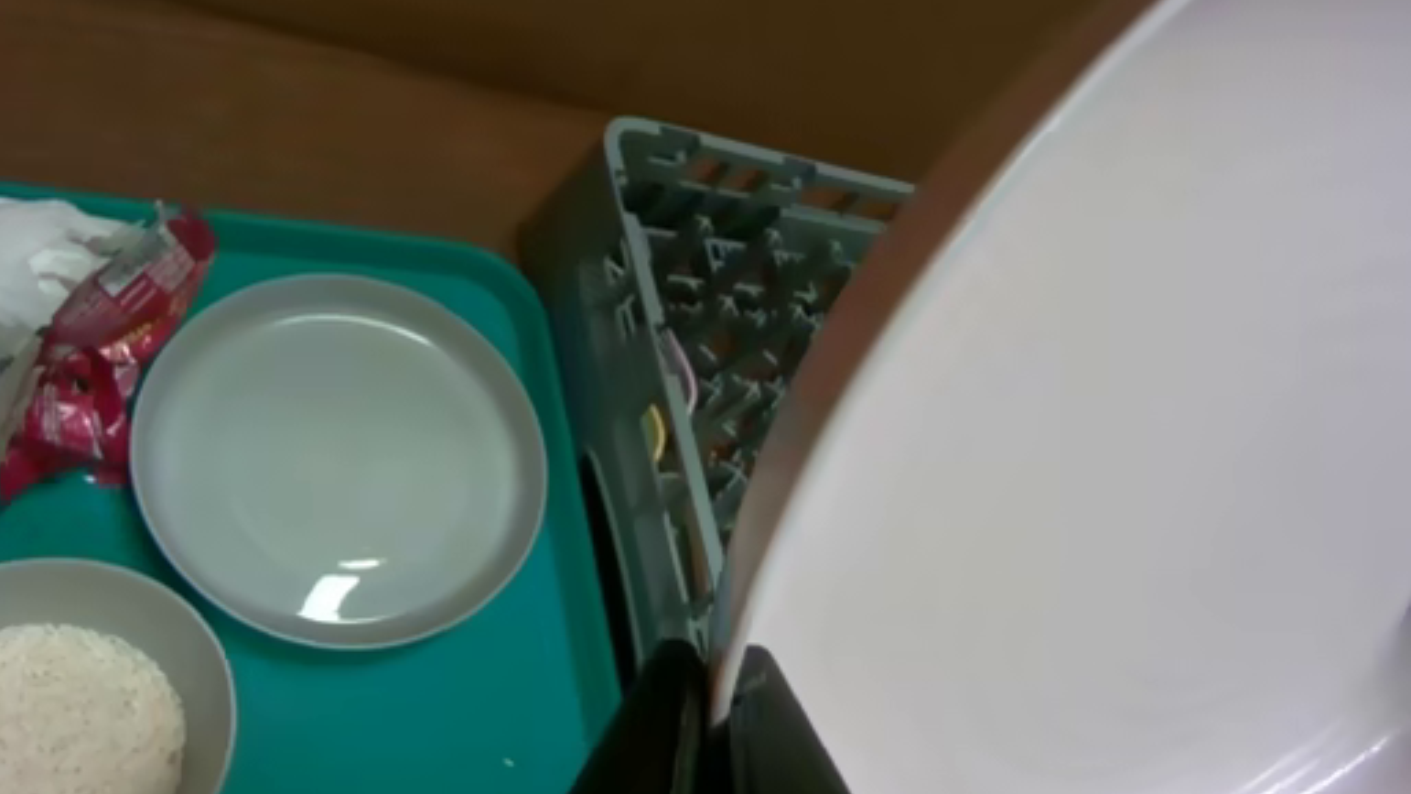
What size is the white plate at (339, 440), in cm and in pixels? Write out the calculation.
Physical span ≈ 18.5 cm
Edge pixels: (133, 461), (544, 461)
Span in the image = 544 - 133 = 411 px
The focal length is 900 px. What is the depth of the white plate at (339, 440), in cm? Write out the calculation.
Distance = focal length × physical span / span in the image = 900 × 18.5 / 411 = 40.5 cm
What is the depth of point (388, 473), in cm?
43.5
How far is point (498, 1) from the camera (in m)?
0.546
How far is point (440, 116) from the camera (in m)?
0.568
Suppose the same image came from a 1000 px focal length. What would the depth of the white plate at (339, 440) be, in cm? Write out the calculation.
Distance = focal length × physical span / span in the image = 1000 × 18.5 / 411 = 45.0 cm
